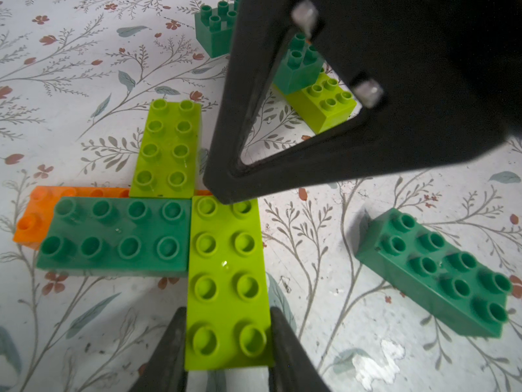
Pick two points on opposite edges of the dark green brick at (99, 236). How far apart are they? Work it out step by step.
Physical span ≈ 5.9 cm
Endpoints: (46, 235), (189, 238)
Apparent span = √((189 − 46)² + (238 − 235)²) = 143 px
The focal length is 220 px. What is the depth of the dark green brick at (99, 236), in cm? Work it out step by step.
Depth = focal length × physical span ÷ apparent span = 220 × 5.9 ÷ 143 = 9.1 cm
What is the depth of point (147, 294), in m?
0.120
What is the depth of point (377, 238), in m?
0.120
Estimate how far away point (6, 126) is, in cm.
16.7
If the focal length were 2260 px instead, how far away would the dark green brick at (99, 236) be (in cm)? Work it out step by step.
Depth = focal length × physical span ÷ apparent span = 2260 × 5.9 ÷ 143 = 93.2 cm
